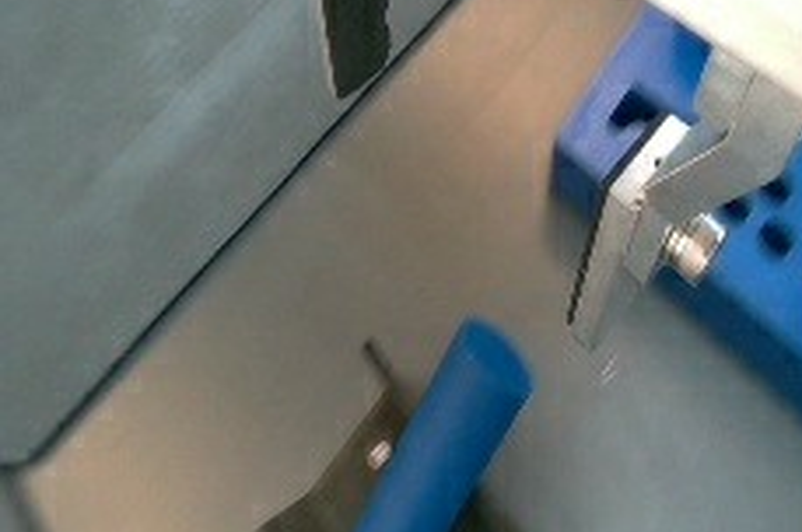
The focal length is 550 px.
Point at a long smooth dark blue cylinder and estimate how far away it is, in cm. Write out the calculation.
Location: (481, 383)
Endpoints: (386, 474), (457, 511)
Size in pixels = sqrt((457 - 386)^2 + (511 - 474)^2) = 80 px
Real size: about 3.7 cm
Distance = focal length * real size / size in pixels = 550 * 3.7 / 80 = 25.4 cm
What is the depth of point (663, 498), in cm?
32.9
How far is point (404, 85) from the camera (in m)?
0.440
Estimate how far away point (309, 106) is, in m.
0.419
